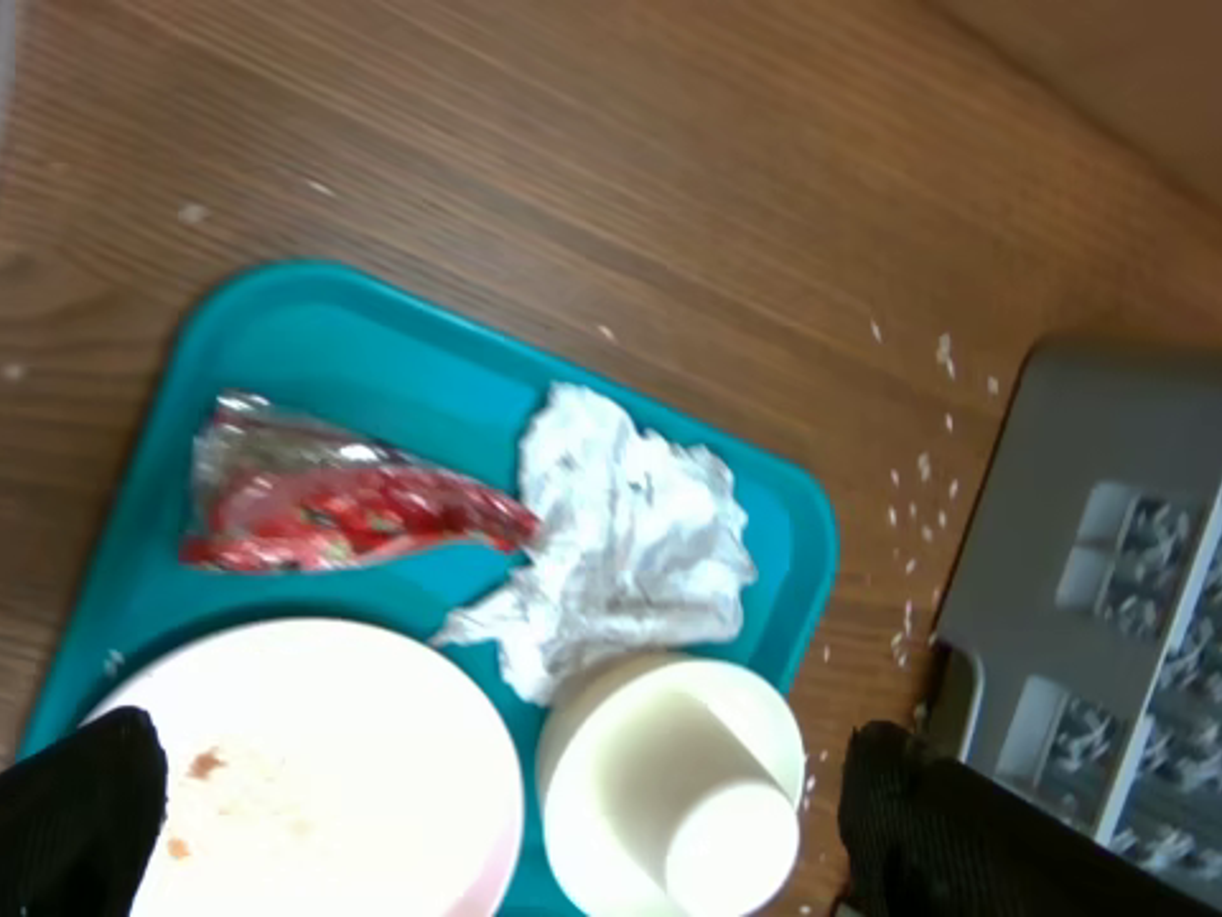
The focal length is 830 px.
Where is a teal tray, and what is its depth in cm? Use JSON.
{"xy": [403, 357], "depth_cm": 32.4}
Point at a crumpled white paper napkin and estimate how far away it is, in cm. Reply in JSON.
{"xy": [630, 533], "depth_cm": 35.3}
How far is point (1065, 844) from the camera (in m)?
0.065
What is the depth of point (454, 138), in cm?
32.0
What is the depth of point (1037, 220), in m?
0.415
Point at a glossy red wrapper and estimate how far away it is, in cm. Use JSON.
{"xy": [337, 505], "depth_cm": 29.5}
